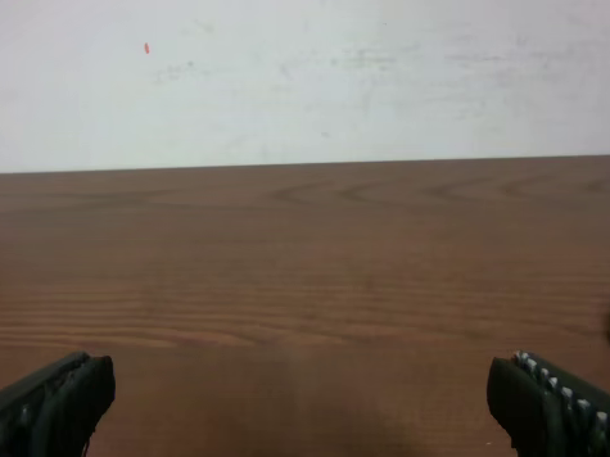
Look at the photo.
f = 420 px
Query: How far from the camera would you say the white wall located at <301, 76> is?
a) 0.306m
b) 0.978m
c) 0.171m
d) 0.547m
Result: d) 0.547m
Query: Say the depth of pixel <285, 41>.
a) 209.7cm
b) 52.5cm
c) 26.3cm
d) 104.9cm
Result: b) 52.5cm
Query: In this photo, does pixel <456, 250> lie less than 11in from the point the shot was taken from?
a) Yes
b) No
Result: b) No
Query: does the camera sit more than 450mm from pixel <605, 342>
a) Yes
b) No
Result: b) No
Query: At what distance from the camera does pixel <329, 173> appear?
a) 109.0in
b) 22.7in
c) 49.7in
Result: b) 22.7in
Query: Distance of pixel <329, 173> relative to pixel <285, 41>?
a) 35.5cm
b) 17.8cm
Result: b) 17.8cm
